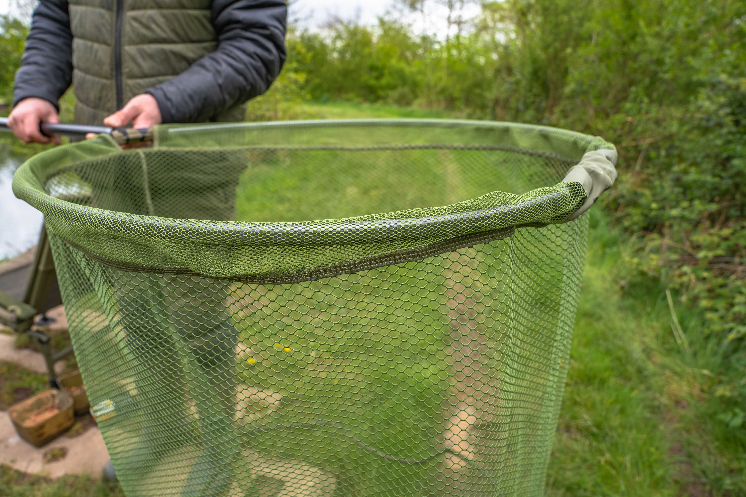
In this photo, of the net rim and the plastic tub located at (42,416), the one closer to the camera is the net rim.
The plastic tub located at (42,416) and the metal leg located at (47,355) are 0.7 feet apart.
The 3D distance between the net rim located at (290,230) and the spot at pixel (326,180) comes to 3.8 feet.
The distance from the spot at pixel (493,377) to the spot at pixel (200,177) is 3.1 feet.
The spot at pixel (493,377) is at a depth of 3.0 feet.
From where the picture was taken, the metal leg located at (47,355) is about 6.3 feet away.
